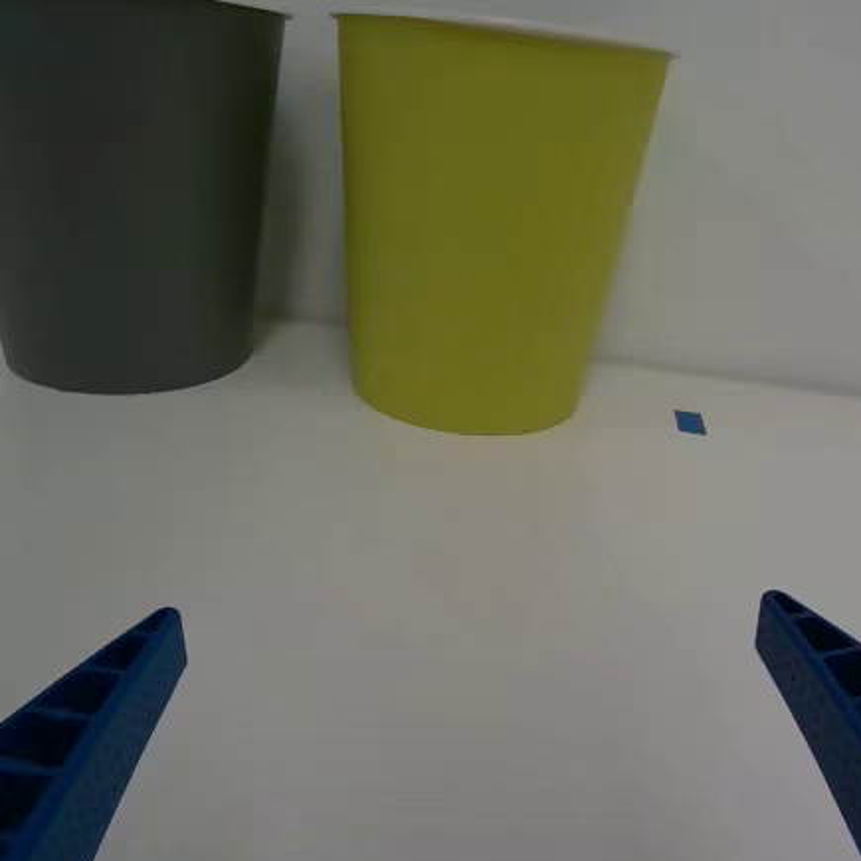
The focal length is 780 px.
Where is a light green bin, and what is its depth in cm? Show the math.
Location: (493, 228)
Edges: (455, 431), (505, 29)
Apparent size = sqrt((505 - 455)^2 + (431 - 29)^2) = 405 px
Real size: about 22.6 cm
Depth = focal length * real size / apparent size = 780 * 22.6 / 405 = 43.5 cm
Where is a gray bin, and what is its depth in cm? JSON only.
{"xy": [137, 210], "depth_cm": 42.9}
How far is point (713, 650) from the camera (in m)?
0.32
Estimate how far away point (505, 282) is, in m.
0.44
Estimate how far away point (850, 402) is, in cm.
60.6
